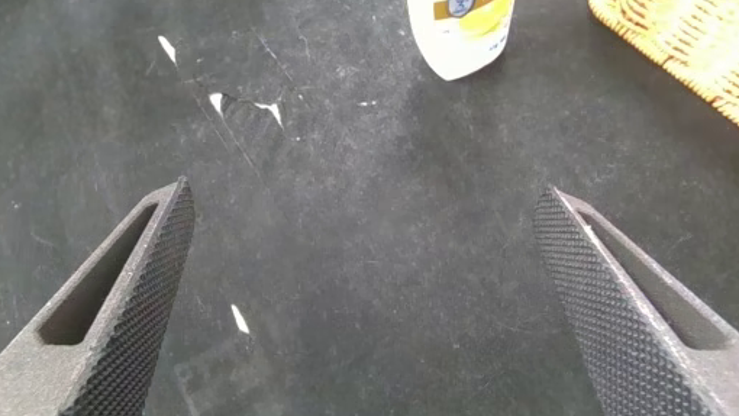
The point at (552, 393) — depth? Answer: 218 mm
How far do you reckon the point at (552, 393) is from the point at (526, 223)? Answer: 83 mm
Tell me the depth offset from the point at (526, 223) to the point at (222, 161). Answer: 38 mm
Tell me the distance from the camera to the point at (390, 206). Answer: 264 mm
Guess how far the point at (600, 328) is from the lens. Answer: 104 mm
